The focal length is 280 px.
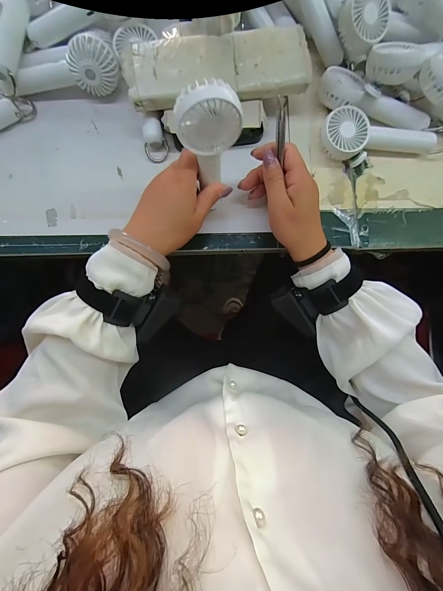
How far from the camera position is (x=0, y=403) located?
26.1 centimetres

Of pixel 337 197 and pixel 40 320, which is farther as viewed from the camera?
pixel 337 197

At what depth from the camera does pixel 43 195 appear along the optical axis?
0.35 m

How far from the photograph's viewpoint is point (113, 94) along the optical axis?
371 millimetres

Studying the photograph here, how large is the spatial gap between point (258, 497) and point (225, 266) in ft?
2.95

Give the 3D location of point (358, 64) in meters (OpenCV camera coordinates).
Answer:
(0.180, -0.303, 0.363)

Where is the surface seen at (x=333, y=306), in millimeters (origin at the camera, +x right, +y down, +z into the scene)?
(128, 12, 315)

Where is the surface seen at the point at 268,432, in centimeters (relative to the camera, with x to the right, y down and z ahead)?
(4.1, 11.9, 24.0)

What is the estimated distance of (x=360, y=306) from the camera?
298 mm

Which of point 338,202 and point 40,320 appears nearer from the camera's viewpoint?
point 40,320

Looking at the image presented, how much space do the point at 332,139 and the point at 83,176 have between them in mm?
317

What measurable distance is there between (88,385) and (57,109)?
36.1cm

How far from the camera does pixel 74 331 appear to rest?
25.0cm

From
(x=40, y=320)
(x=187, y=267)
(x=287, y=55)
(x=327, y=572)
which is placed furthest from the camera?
(x=187, y=267)

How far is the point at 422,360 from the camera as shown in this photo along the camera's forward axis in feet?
1.02

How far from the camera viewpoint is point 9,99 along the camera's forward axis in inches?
13.59

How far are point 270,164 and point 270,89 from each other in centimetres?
10.8

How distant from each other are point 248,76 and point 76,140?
23.1 centimetres

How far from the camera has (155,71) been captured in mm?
317

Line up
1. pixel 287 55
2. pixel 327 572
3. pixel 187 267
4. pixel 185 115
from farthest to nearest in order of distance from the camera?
1. pixel 187 267
2. pixel 287 55
3. pixel 185 115
4. pixel 327 572

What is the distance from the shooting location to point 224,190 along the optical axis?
12.11 inches

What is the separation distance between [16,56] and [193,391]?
1.519 ft

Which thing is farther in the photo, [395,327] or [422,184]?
[422,184]
